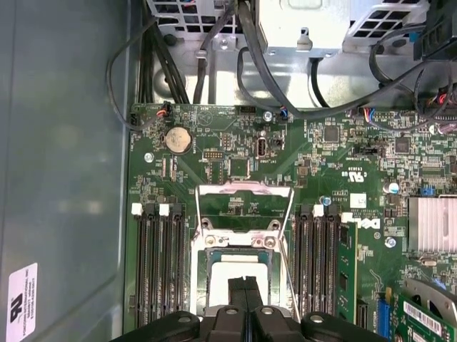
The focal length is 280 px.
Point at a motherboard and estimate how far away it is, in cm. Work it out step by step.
Position in the image: (227, 181)
Edge pixels: (126, 217), (452, 227)
Apparent span = √((452 - 126)² + (227 - 217)²) = 326 px
True span ≈ 25.5 cm
Distance from the camera = focal length · true span / apparent span = 280 · 25.5 / 326 = 21.9 cm
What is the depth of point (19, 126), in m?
0.108
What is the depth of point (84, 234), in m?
0.165
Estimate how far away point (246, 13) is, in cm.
16.1
